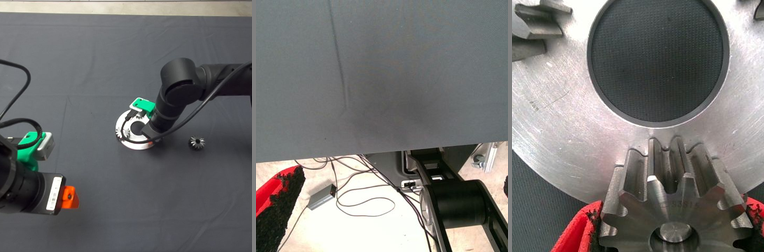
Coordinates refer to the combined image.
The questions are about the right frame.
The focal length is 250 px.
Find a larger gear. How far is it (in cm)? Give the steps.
Position in the image: (674, 236)
Edge pixels: (604, 201), (750, 231)
Span in pixels = sqrt((750 - 604)**2 + (231 - 201)**2) = 149 px
Real span ~ 4.7 cm
Depth = focal length * real span / span in pixels = 250 * 4.7 / 149 = 7.9 cm
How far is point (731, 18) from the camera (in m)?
0.08
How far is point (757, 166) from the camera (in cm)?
10.3
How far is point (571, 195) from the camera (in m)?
0.11
